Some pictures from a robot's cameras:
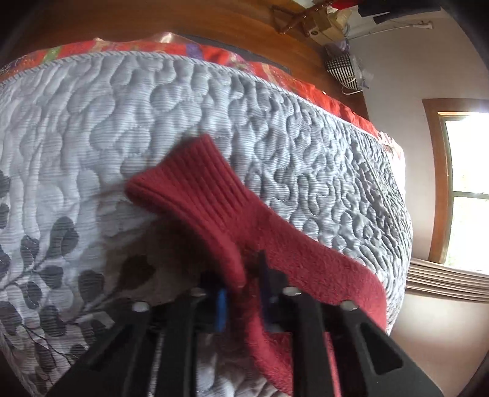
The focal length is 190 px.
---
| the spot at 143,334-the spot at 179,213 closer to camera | spot at 143,334 |
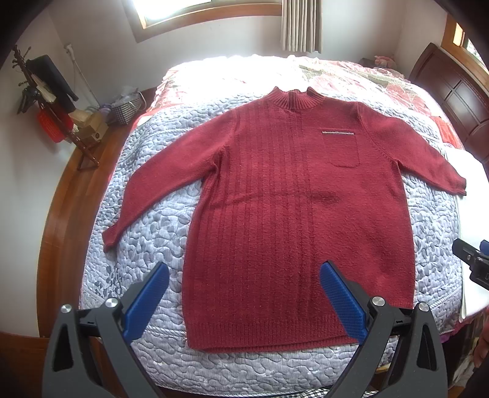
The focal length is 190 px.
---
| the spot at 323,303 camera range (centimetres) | 27.4 |
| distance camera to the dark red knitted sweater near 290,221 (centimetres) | 33.1 |
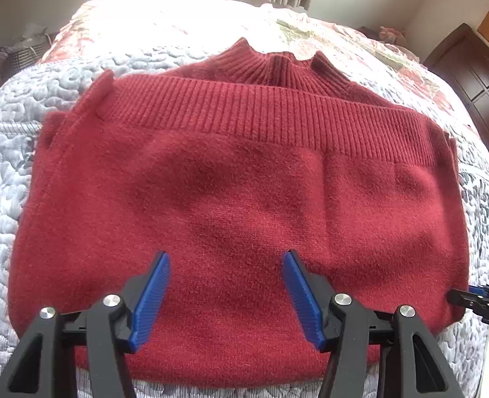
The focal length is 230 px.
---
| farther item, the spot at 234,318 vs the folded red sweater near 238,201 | folded red sweater near 238,201 |
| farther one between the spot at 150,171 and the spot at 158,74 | spot at 158,74 |
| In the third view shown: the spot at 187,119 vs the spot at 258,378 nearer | spot at 258,378 |
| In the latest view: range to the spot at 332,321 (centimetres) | 7.2 |
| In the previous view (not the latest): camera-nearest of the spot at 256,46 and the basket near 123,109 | spot at 256,46 |
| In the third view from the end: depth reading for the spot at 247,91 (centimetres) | 15.0 |
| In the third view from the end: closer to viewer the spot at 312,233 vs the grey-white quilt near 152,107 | grey-white quilt near 152,107 |
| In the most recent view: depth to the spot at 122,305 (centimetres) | 6.8 |
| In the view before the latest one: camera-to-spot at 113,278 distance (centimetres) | 38.9 |
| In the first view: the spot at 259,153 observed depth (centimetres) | 15.8 |
